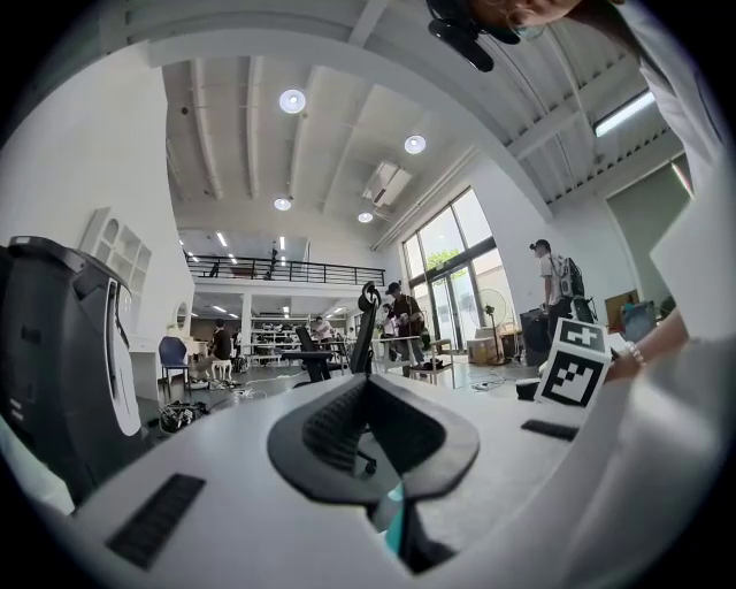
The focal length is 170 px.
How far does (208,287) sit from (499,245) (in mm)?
8343

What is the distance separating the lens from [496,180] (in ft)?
10.135

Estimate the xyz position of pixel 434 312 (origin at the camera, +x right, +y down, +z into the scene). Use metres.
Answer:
(2.293, 0.711, 5.499)

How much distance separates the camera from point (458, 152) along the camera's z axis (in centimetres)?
383.6

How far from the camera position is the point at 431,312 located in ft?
18.185

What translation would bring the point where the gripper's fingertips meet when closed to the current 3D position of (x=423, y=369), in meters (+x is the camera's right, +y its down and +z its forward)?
(0.593, 0.758, 1.524)

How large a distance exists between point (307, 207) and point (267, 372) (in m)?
6.365

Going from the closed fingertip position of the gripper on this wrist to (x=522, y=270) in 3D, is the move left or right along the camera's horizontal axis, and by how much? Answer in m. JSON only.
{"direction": "right", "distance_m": 3.106}

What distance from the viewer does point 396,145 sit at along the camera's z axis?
14.201 feet

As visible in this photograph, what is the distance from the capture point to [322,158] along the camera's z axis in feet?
15.436

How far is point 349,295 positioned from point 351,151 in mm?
5037

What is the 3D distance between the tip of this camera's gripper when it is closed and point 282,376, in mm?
4526

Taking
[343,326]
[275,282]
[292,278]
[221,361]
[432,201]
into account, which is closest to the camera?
[221,361]

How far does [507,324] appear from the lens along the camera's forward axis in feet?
10.273

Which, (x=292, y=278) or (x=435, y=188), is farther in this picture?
(x=292, y=278)

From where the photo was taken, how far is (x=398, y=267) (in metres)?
6.958

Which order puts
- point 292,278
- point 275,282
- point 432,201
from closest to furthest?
1. point 432,201
2. point 275,282
3. point 292,278

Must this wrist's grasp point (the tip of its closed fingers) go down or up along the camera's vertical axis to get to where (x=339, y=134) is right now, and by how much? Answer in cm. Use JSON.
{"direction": "up", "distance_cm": 463.7}

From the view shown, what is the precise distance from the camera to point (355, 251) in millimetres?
7525

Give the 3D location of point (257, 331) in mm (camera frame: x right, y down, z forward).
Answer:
(-3702, 1403, 5277)

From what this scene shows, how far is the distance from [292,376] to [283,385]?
0.920 metres

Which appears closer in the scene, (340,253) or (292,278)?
(292,278)

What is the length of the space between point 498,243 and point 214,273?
28.787 ft

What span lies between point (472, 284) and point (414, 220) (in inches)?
126.30

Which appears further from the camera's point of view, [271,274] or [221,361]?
[271,274]

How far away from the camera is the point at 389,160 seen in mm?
4849

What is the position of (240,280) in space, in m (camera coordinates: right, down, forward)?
(-4.204, -0.369, 5.113)
